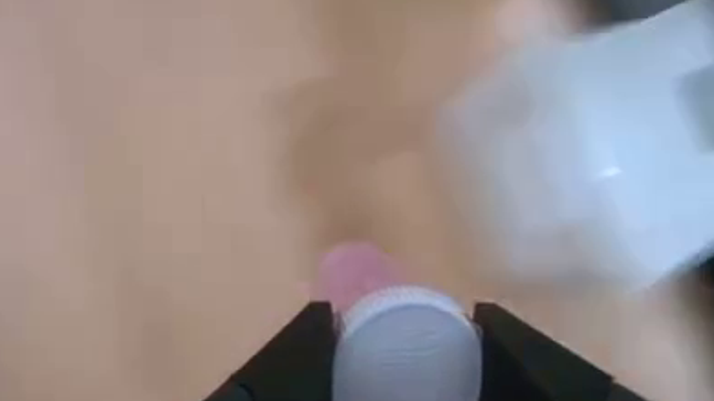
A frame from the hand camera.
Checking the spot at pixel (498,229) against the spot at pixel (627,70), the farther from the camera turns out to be the spot at pixel (627,70).
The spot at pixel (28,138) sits 9 in from the camera.
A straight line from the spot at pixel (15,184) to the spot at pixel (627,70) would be 14 in long.
